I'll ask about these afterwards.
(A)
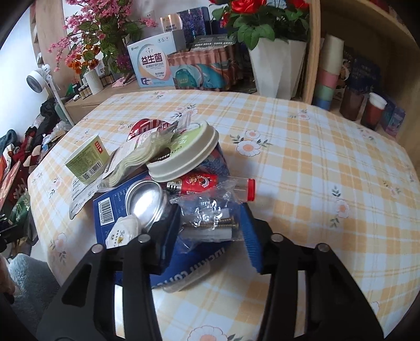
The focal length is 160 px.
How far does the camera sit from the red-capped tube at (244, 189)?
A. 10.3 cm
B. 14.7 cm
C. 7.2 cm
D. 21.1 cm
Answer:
B
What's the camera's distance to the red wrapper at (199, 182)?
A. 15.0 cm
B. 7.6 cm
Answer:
A
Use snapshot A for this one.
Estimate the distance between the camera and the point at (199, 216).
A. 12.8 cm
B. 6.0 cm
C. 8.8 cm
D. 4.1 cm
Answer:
A
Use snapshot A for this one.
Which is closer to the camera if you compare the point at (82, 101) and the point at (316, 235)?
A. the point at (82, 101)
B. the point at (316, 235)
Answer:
B
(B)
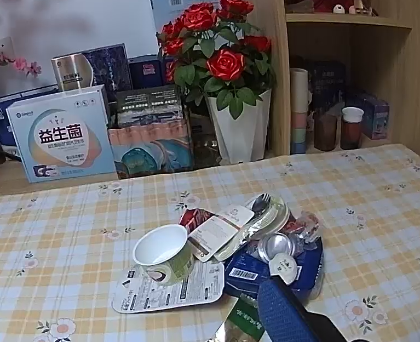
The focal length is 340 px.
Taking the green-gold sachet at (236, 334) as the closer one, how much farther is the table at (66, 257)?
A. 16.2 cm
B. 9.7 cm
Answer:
A
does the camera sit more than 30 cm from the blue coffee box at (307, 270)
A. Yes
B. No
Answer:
A
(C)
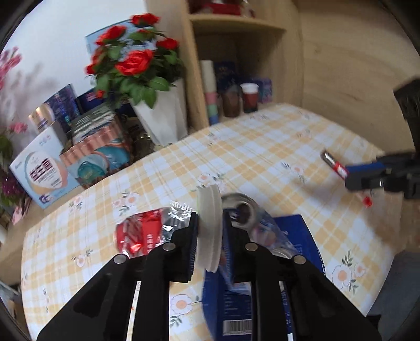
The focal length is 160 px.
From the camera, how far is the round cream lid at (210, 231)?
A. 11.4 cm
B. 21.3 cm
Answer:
A
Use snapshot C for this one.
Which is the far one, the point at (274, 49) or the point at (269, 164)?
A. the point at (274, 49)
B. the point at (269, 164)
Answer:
A
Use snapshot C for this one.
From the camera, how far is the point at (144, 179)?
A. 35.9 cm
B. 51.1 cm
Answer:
A
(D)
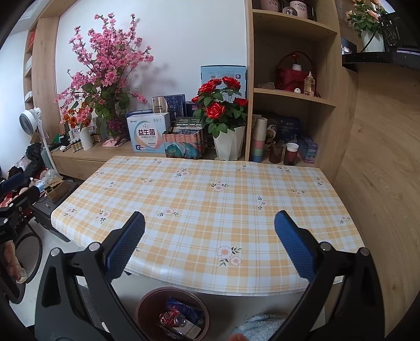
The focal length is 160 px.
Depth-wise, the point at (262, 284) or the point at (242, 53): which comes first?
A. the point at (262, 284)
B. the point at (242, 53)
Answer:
A
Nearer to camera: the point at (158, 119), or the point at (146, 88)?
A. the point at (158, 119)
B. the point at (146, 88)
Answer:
A
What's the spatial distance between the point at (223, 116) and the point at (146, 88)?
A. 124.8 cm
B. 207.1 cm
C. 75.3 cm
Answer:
C
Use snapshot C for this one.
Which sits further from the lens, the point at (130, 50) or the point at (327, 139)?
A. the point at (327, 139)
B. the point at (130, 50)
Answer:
A
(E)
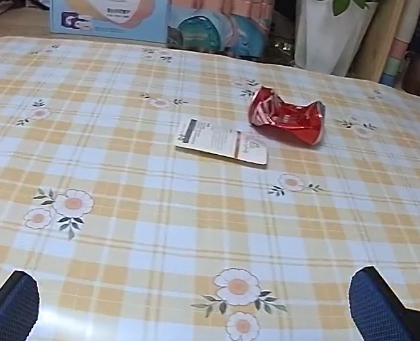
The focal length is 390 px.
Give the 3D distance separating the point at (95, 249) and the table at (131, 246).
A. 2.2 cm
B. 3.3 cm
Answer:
B
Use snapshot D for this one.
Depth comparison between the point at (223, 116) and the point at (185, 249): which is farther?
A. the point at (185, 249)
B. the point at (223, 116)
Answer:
B
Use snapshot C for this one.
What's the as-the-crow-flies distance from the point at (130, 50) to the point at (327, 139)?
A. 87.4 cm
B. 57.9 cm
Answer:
B
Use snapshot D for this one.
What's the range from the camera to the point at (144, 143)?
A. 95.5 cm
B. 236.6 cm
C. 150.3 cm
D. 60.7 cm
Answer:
A
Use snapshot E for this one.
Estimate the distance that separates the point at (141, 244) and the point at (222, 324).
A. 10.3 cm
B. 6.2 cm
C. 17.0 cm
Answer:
A
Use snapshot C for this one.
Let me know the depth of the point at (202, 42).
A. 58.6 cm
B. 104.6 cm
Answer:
A
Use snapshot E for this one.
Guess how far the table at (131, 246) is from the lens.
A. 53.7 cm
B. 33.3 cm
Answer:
B
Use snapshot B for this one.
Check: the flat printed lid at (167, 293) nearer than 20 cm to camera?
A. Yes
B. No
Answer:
B
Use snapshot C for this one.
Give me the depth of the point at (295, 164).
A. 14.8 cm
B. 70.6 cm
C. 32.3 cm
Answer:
C
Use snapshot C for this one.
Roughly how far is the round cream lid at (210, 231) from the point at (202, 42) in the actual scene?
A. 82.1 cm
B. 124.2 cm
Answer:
A
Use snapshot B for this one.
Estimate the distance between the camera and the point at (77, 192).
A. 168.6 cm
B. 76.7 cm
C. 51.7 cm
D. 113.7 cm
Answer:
B
